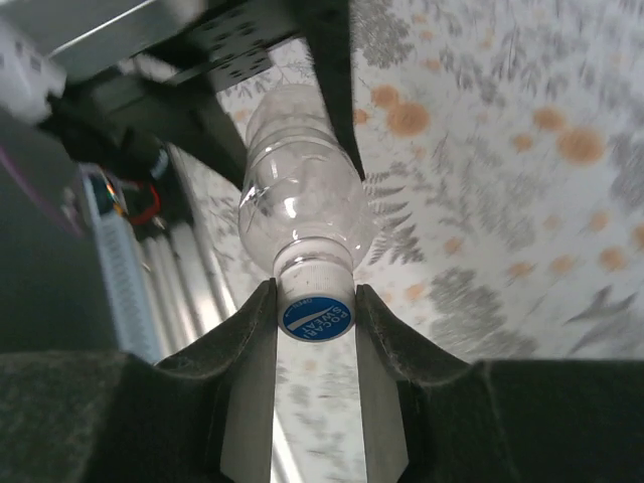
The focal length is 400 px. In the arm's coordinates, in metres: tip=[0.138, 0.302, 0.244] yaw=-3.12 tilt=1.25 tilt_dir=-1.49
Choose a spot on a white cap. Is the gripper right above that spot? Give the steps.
White cap: at (316, 287)
Where the gripper would land: (319, 290)
Gap right in the image ≈ 0.002 m
Gap up in the image ≈ -0.002 m
Image right, in the arm's axes = (cos(yaw), sin(yaw)) = (cos(-3.12), sin(-3.12)) = (-1.000, -0.022)
Image up, in the arm's axes = (-sin(yaw), cos(yaw)) = (0.022, -1.000)
Move = gap right × image right + gap up × image up = 0.002 × (-1.000, -0.022) + (-0.002) × (0.022, -1.000) = (-0.002, 0.002) m
Target = tip + move = (0.138, 0.302) + (-0.002, 0.002) = (0.136, 0.304) m
Length of the move = √((-0.002)² + 0.002²) = 0.003 m
Lined up (within 0.02 m)? 0.003 < 0.02, so yes
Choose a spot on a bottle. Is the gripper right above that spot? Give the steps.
Bottle: at (307, 226)
Where the gripper would land: (319, 290)
Gap right in the image ≈ -0.005 m
Gap up in the image ≈ 0.027 m
Image right, in the arm's axes = (cos(yaw), sin(yaw)) = (cos(-3.12), sin(-3.12)) = (-1.000, -0.022)
Image up, in the arm's axes = (-sin(yaw), cos(yaw)) = (0.022, -1.000)
Move = gap right × image right + gap up × image up = -0.005 × (-1.000, -0.022) + 0.027 × (0.022, -1.000) = (0.006, -0.027) m
Target = tip + move = (0.138, 0.302) + (0.006, -0.027) = (0.144, 0.275) m
Length of the move = √(0.006² + (-0.027)²) = 0.028 m
Lined up (within 0.02 m)? 0.028 ≥ 0.02, so no
